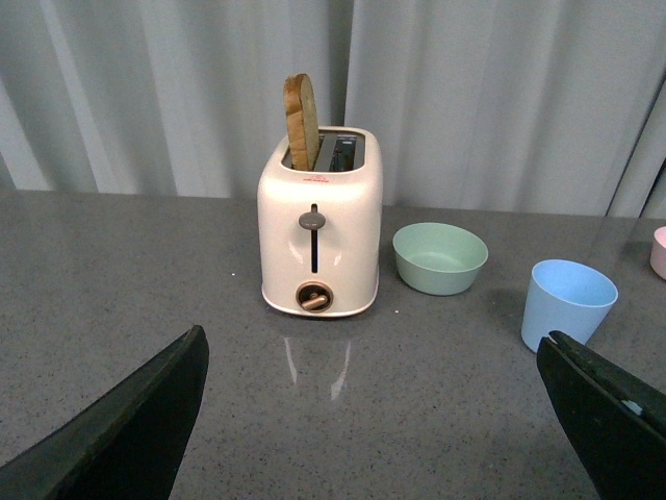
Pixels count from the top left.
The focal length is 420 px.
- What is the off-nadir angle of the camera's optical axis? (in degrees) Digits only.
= 59
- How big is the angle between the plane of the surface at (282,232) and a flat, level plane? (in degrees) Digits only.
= 90
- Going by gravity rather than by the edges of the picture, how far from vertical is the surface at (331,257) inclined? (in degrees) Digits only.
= 1
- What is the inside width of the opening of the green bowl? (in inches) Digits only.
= 5
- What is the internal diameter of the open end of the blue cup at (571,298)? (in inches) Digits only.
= 3
